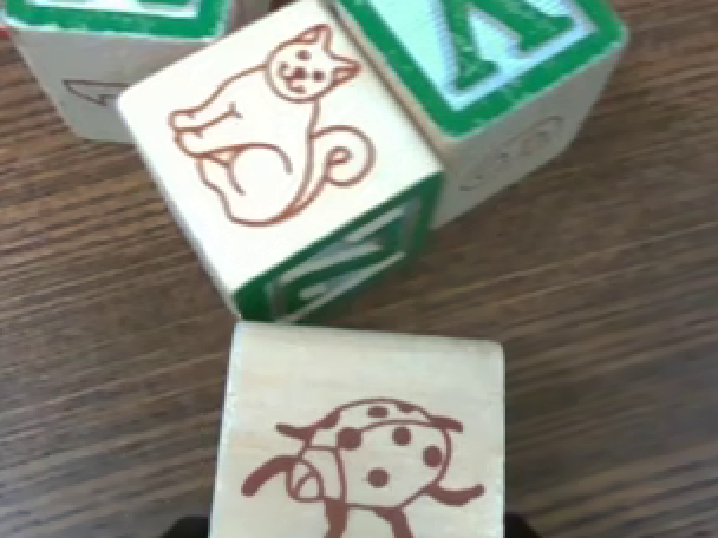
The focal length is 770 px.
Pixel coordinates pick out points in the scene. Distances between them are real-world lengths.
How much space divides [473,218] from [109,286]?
0.191ft

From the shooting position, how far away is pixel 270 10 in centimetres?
13.3

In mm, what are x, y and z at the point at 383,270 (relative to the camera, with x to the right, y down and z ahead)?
(4, 0, 115)

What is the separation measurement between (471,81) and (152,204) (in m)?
0.056

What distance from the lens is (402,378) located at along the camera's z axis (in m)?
0.084

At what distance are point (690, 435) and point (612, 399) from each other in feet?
0.040

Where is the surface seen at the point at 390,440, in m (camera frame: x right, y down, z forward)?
(0.003, 0.019, 0.083)

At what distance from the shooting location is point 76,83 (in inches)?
4.33

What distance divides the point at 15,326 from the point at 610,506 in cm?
9.2

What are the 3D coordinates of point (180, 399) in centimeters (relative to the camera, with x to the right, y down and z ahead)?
(-2.6, 1.9, 11.3)

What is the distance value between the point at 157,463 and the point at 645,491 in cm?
7.0

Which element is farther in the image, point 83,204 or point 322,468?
point 83,204

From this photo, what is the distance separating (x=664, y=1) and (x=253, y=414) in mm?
106

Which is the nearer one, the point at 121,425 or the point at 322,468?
the point at 322,468

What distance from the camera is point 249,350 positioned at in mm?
86

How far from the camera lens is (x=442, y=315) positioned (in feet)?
0.385

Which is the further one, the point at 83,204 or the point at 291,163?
the point at 83,204

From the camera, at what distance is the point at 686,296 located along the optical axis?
0.119 m

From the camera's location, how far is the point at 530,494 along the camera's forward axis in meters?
0.109

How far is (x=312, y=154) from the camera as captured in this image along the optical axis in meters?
0.093

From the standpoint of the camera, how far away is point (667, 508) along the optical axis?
0.355ft
